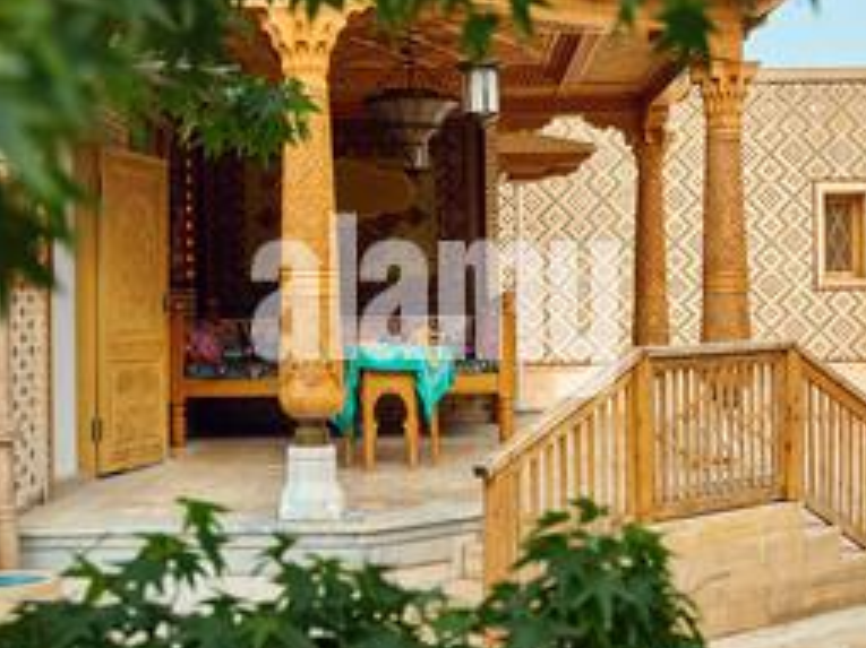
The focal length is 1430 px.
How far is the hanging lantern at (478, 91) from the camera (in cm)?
889.1
